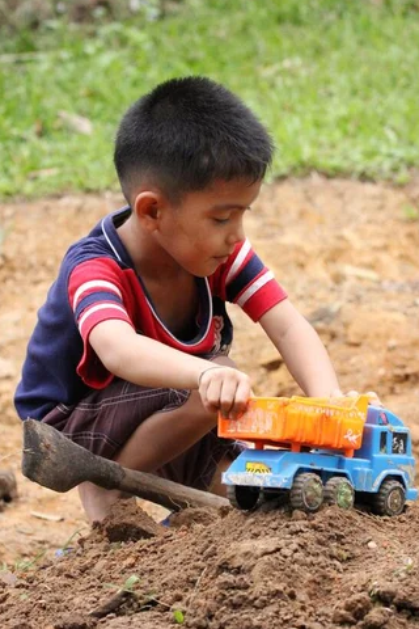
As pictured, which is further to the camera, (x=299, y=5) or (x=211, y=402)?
(x=299, y=5)

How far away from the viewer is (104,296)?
6.23 meters

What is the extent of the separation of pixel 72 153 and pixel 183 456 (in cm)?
684

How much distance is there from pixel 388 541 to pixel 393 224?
7.66 meters

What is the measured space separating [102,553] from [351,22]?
1139 centimetres

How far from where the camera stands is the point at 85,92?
1556cm

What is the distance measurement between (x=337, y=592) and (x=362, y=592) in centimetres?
13

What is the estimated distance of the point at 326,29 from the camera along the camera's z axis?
55.0 ft

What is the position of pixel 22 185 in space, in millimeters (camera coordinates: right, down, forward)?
(-1129, -781, 13522)

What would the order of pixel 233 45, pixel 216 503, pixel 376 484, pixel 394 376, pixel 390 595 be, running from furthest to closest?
pixel 233 45
pixel 394 376
pixel 216 503
pixel 376 484
pixel 390 595

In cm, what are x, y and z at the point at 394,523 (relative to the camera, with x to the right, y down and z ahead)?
(46, 51, 549)

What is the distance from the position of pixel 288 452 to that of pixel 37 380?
2018 mm

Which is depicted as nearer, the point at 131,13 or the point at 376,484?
the point at 376,484

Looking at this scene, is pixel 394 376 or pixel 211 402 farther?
pixel 394 376

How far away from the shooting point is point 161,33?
16959 millimetres

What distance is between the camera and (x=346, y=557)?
4985 mm

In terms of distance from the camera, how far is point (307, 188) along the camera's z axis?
13.2 m

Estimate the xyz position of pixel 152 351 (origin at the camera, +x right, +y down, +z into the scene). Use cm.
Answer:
(-15, 10, 574)

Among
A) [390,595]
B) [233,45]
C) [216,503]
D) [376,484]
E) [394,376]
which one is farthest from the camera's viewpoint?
[233,45]

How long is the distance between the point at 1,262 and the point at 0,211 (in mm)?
499

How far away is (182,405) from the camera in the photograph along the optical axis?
22.0 ft

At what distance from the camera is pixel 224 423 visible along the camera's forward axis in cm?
526

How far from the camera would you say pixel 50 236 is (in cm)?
1301
